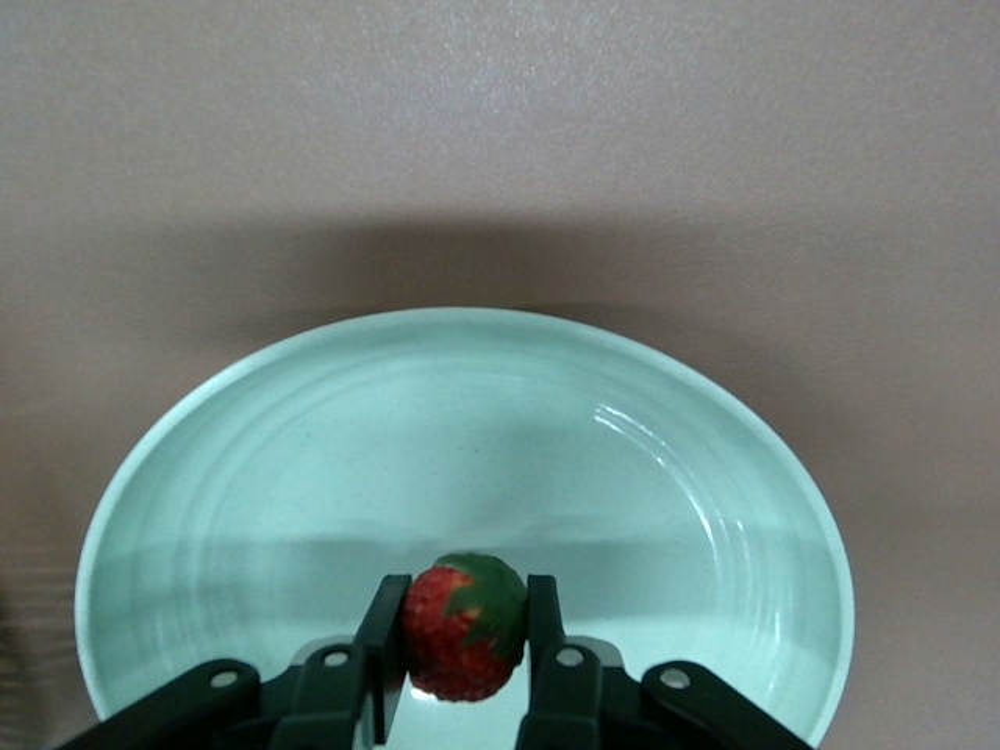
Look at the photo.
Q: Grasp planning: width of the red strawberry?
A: about 28 mm
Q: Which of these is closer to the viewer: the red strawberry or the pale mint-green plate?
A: the red strawberry
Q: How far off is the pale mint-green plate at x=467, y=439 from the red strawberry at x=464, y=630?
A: about 49 mm
